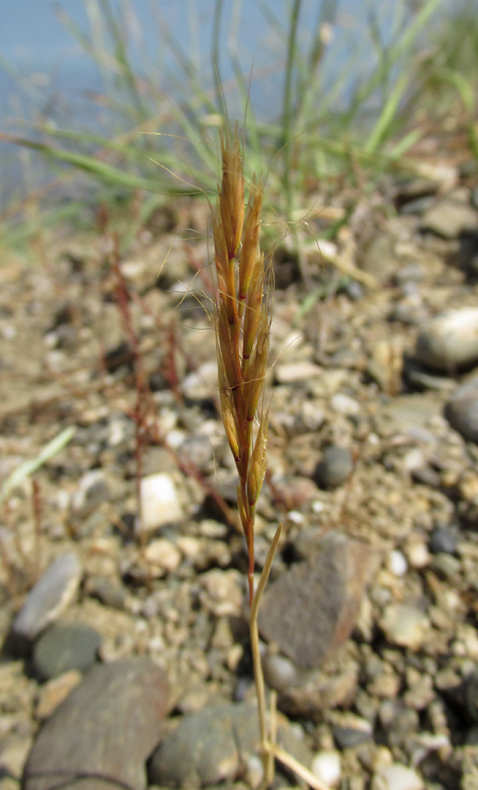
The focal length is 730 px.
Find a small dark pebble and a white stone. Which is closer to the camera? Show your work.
Small dark pebble: pixel (65, 649), depth ~ 14.0 cm
White stone: pixel (159, 501), depth ~ 16.1 cm
Compare the depths: 14.0 < 16.1
Closer: small dark pebble
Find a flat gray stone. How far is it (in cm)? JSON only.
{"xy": [316, 601], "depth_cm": 13.5}
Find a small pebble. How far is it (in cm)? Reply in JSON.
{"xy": [49, 596], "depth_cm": 14.8}
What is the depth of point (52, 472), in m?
0.180
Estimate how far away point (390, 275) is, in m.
0.216
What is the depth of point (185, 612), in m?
0.145
